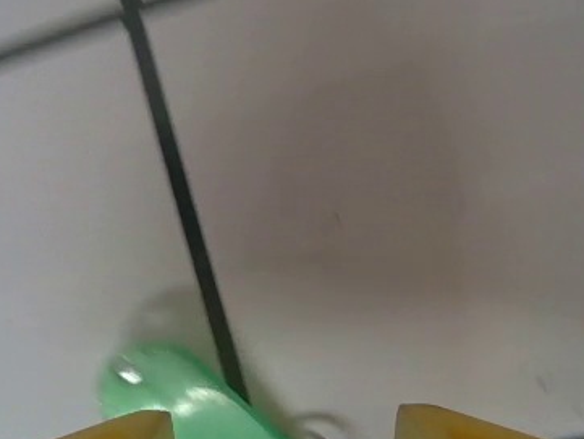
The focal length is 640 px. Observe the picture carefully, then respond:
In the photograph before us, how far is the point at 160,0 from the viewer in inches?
4.80

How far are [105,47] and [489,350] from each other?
0.306ft

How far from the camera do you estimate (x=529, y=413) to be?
11.9 cm

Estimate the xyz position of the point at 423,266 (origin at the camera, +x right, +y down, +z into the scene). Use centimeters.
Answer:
(2.4, 0.9, 11.9)

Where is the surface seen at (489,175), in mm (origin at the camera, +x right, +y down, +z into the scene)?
(35, -8, 116)

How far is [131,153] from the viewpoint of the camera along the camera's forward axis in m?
0.126

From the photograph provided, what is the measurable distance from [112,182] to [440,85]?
66 mm

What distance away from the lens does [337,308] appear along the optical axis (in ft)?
0.401

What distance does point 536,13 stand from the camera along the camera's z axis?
0.368 ft

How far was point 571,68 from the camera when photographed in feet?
0.368

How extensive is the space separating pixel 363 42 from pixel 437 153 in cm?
2.4

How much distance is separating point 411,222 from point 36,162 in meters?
0.076

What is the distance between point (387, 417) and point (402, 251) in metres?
0.032

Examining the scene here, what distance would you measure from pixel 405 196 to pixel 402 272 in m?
0.014

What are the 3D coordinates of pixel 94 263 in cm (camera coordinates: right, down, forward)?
(-4.0, 0.9, 12.9)

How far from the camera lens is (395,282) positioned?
120 millimetres

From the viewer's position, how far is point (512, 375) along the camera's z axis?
0.389 feet

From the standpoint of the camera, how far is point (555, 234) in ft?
0.378
